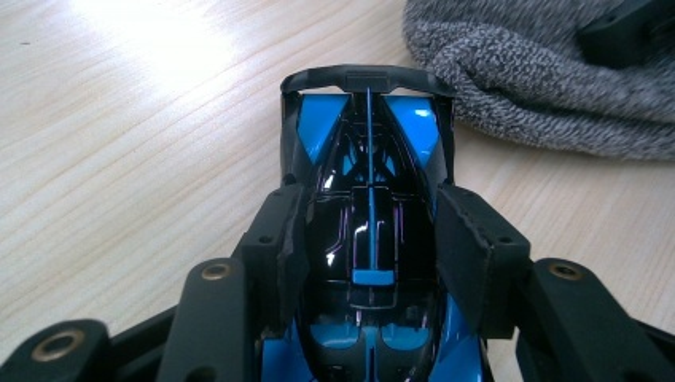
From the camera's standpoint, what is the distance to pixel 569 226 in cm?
14.3

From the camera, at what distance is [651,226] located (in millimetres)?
144

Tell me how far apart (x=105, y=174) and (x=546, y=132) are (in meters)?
0.193

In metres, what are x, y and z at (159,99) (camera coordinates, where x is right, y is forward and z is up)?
(-0.089, 0.174, 0.046)

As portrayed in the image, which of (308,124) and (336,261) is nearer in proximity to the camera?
(336,261)

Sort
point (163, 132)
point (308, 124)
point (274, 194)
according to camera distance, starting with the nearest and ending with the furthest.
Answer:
point (274, 194) < point (308, 124) < point (163, 132)

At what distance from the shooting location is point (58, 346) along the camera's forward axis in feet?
0.171

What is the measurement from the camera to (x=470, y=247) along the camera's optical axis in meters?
0.073

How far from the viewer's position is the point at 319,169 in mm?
103

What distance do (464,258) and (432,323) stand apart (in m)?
0.020

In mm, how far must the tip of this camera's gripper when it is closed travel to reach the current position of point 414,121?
35

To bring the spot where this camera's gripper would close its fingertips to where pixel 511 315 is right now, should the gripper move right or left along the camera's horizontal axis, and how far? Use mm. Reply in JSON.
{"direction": "right", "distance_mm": 25}

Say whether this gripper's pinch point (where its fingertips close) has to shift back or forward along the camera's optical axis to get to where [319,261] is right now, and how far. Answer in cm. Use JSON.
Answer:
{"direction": "back", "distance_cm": 2.3}

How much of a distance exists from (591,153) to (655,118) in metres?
0.027

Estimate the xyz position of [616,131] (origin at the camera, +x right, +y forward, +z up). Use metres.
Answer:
(0.121, 0.147, 0.025)

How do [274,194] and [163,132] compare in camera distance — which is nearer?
[274,194]

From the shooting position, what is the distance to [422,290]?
3.42 inches

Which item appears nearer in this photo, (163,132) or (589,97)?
(589,97)

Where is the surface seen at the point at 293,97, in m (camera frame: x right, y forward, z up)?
(-0.015, 0.126, 0.034)

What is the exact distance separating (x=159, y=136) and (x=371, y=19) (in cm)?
14.2

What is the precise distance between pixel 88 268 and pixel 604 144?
21.7 centimetres

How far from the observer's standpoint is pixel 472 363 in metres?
0.079

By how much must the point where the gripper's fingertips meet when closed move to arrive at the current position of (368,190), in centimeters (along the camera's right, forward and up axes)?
(-0.2, -1.8, 0.7)

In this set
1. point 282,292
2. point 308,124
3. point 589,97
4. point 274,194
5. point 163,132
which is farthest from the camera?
point 163,132

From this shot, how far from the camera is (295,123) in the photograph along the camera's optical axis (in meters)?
0.118

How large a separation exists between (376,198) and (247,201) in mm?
71

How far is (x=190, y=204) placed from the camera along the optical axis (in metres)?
0.144
